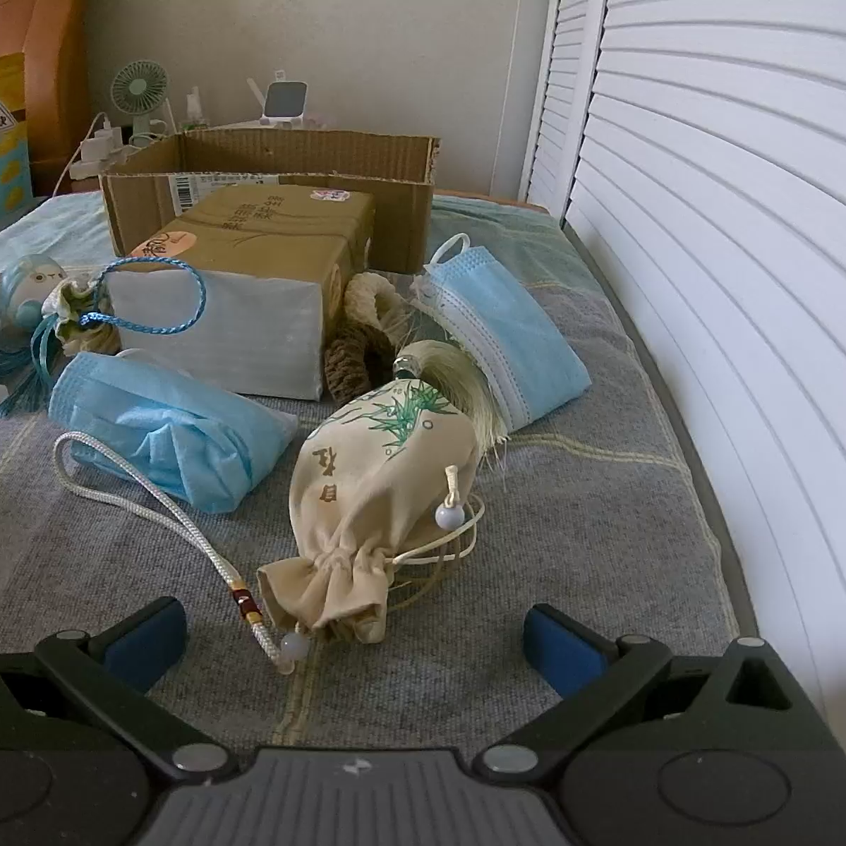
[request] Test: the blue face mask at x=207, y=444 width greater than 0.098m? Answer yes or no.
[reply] no
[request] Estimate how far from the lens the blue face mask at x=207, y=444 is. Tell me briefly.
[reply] Close to 0.167m.
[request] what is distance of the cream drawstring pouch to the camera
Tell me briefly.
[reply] The cream drawstring pouch sits about 0.138m away.
